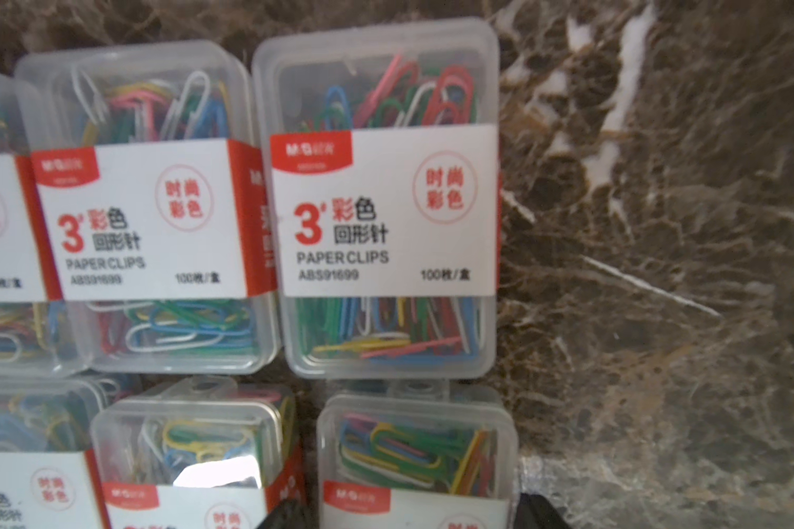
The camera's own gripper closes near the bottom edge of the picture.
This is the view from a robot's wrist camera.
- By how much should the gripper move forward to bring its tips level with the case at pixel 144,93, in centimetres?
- 2.6 centimeters
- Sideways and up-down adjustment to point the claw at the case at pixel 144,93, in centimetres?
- left: 5.9 centimeters, up: 9.4 centimeters
